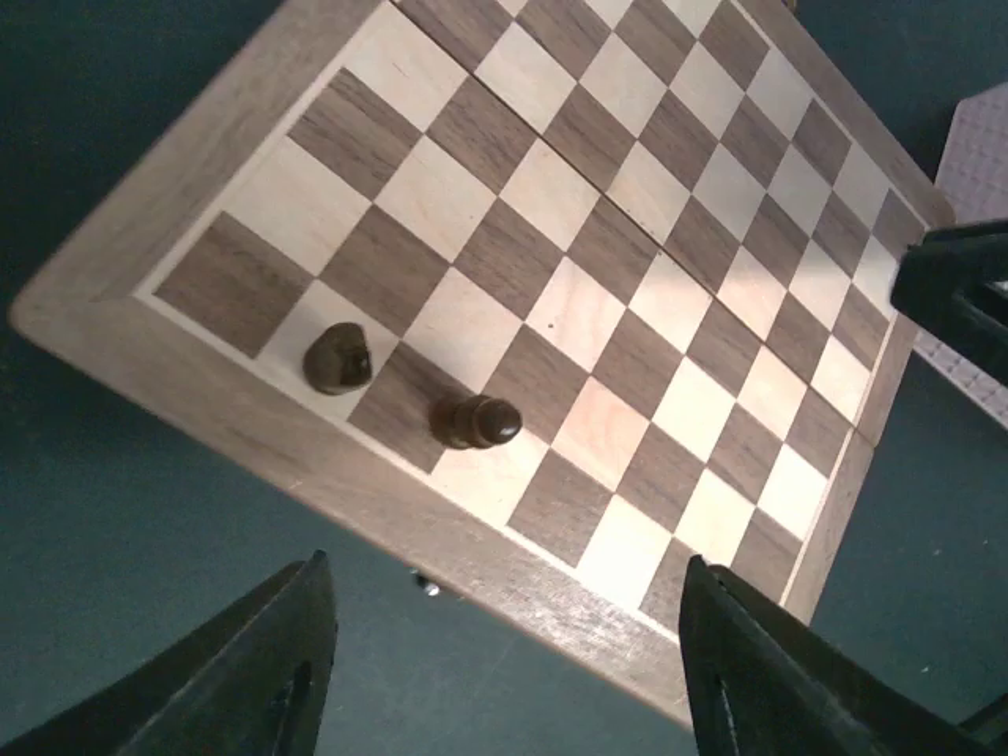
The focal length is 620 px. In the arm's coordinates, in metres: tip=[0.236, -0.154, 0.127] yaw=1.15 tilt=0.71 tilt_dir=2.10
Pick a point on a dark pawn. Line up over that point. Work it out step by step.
Dark pawn: pixel (337, 361)
Where the gripper would land: (367, 528)
Error right in the picture ≈ -0.016 m
Error up in the picture ≈ 0.044 m
Picture right, in the arm's axes = (cos(yaw), sin(yaw)) = (cos(1.15), sin(1.15)) = (0.408, 0.913)
Picture up, in the arm's axes = (-sin(yaw), cos(yaw)) = (-0.913, 0.408)
Move = error right × picture right + error up × picture up = -0.016 × (0.408, 0.913) + 0.044 × (-0.913, 0.408) = (-0.047, 0.003) m
New position = tip + move = (0.236, -0.154) + (-0.047, 0.003) = (0.189, -0.151) m
Distance to move = √((-0.047)² + 0.003²) = 0.047 m
Lined up before moving (within 0.02 m)? 0.047 ≥ 0.02, so no
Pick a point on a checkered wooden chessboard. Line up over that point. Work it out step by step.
Checkered wooden chessboard: pixel (592, 213)
Where the gripper would land: (367, 528)
Error right in the picture ≈ 0.077 m
Error up in the picture ≈ 0.108 m
Picture right, in the arm's axes = (cos(yaw), sin(yaw)) = (cos(1.15), sin(1.15)) = (0.408, 0.913)
Picture up, in the arm's axes = (-sin(yaw), cos(yaw)) = (-0.913, 0.408)
Move = error right × picture right + error up × picture up = 0.077 × (0.408, 0.913) + 0.108 × (-0.913, 0.408) = (-0.067, 0.114) m
New position = tip + move = (0.236, -0.154) + (-0.067, 0.114) = (0.169, -0.040) m
Distance to move = √((-0.067)² + 0.114²) = 0.132 m
Lined up before moving (within 0.02 m)? 0.132 ≥ 0.02, so no
